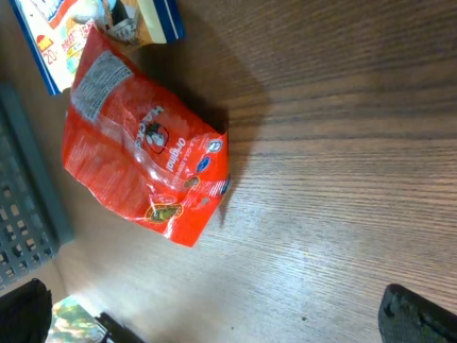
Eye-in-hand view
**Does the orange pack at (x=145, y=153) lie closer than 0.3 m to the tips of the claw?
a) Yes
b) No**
a

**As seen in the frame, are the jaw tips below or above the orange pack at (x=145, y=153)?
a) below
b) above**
a

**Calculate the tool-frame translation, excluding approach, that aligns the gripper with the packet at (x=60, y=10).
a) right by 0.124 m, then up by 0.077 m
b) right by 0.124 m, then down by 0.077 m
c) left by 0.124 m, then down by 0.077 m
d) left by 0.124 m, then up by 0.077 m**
d

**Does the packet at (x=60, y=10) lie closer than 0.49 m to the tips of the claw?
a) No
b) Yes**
b

